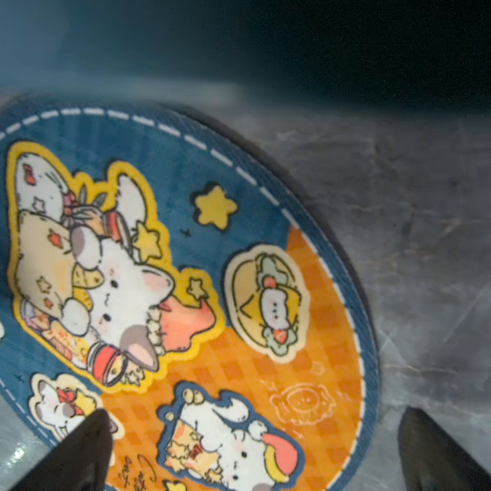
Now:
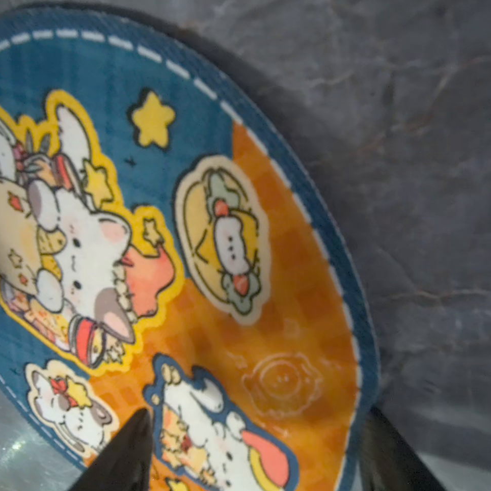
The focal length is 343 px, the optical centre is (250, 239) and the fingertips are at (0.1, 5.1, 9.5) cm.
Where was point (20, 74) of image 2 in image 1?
[86, 139]
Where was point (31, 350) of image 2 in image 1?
[42, 363]
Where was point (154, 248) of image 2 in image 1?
[196, 301]
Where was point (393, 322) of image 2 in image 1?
[384, 383]
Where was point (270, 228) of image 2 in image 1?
[311, 302]
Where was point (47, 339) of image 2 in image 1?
[63, 356]
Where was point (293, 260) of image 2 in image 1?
[326, 325]
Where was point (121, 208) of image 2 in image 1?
[168, 266]
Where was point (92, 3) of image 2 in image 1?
[172, 103]
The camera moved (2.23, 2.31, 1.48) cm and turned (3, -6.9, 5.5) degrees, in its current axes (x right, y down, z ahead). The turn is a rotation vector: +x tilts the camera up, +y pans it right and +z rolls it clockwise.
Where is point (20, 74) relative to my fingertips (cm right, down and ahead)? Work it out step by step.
Same point in image 1: (86, 139)
Lens distortion: small
With the camera's turn undone = (86, 139) rotated by (-3, 6.9, -5.5) degrees = (129, 176)
Disparity in x = 129 - 20 = 109 px
Pixels from centre = 129 - 250 = -121 px
Depth = (focal length * move right - pixels from centre * move ahead) / disparity = (343 * 2.23 - (-121) * 1.48) / 109 = (764.89 - (-179.08)) / 109 = 943.97 / 109 = 8.7 cm
Right of the camera ~ -5.8 cm
Down from the camera ~ -3.9 cm
From the fingertips = (right, down, depth) - fingertips = (-5.8, -3.9, 8.7) - (0.1, 5.1, 9.5) = (-5.9, -9.0, -0.8) cm
Would the fingertips close on that exact spot? no
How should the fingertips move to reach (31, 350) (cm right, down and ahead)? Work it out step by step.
Same point in image 1: (42, 363)
Lens distortion: small
With the camera's turn undone = (42, 363) rotated by (-3, 6.9, -5.5) degrees = (104, 392)
Disparity in x = 104 - 31 = 73 px
Pixels from centre = 104 - 250 = -146 px
Depth = (focal length * move right - pixels from centre * move ahead) / disparity = (343 * 2.23 - (-146) * 1.48) / 73 = (764.89 - (-216.08)) / 73 = 980.97 / 73 = 13.4 cm
Right of the camera ~ -8.6 cm
Down from the camera ~ 4.1 cm
From the fingertips = (right, down, depth) - fingertips = (-8.6, 4.1, 13.4) - (0.1, 5.1, 9.5) = (-8.7, -1.0, 3.9) cm
Would the fingertips close on that exact spot? no
